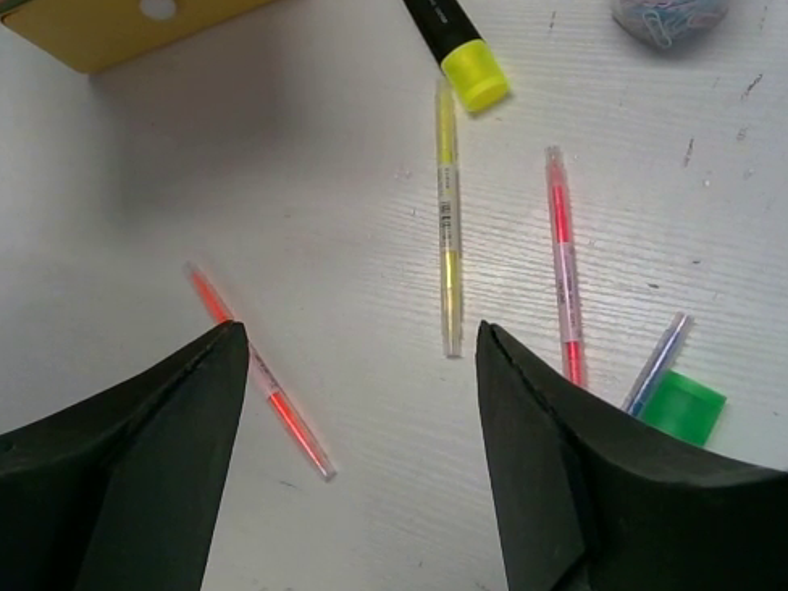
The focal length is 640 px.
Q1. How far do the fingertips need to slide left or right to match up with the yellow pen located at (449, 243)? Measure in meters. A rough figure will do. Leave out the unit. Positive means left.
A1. -0.04

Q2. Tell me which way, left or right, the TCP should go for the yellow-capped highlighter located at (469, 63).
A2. right

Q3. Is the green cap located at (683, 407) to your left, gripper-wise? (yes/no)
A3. no

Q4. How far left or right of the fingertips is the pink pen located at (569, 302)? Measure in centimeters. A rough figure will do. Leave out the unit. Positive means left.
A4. -9

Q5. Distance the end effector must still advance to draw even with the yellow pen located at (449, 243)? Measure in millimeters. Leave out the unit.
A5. 139

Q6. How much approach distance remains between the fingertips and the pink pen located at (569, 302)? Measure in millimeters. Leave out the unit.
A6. 97

